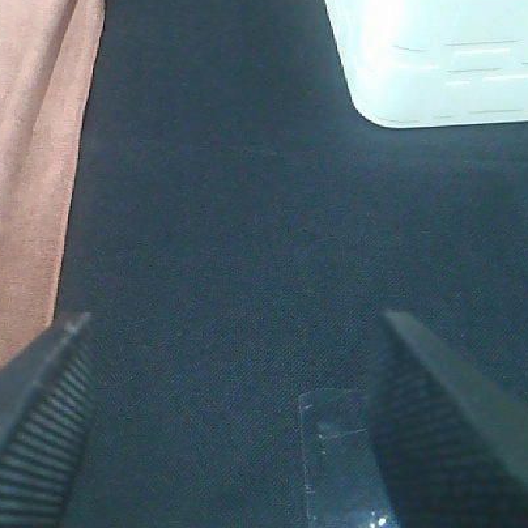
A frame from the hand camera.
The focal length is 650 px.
- Compute the up-down displacement of the white container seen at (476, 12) from the gripper's pointing axis in the end effector's frame. I need it in centimeters. Just the number. Count up as positive.
= 3.6
- remaining fingertip advance to the white container? I need it in centimeters. Just the number.
= 26.0
- I'm aiming for the white container: left or right from here?
= right
